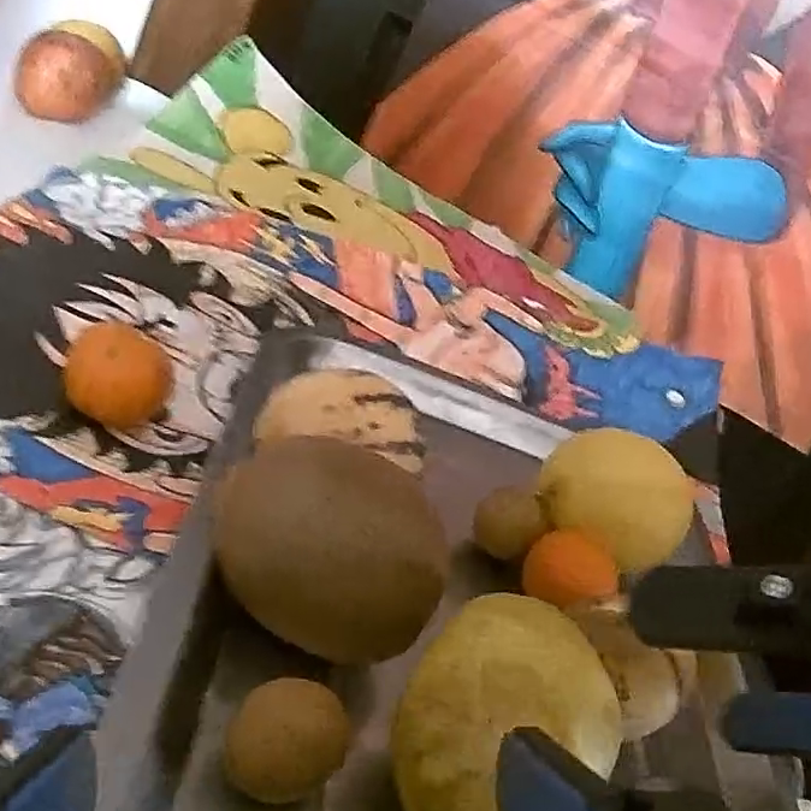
Suppose wrapping paper unrolled sideways across the frame reached the orange at (118, 378) first and the brown fruit at (332, 545) second. Which edge, left or right, did it start at?

Left

The gripper is over the orange at (118, 378) and must go to the brown fruit at (332, 545). Which way across the image should it move, right or left?

Right

Treated as a south-up map, would the brown fruit at (332, 545) lie to the north of the orange at (118, 378)?

Yes

If you index the photo as a matrix with rows counted from the top, does the orange at (118, 378) sit in an earlier row than the yellow-green fruit at (505, 666)?

Yes

